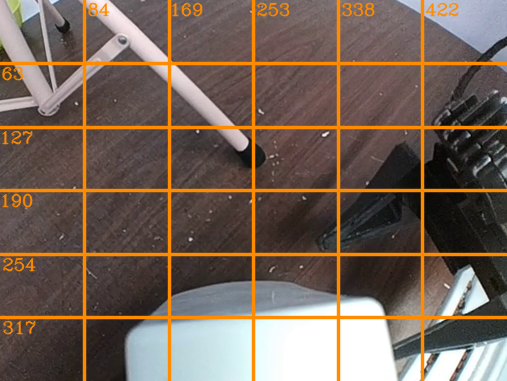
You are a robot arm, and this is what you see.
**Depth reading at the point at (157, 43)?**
380 mm

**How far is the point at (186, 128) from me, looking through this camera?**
314 mm

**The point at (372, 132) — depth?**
326 mm

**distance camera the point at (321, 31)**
408 mm

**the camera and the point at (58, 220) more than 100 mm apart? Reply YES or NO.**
YES

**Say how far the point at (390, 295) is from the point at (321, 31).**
341 mm

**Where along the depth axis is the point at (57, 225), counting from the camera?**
258 mm

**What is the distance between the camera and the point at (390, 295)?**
245 mm

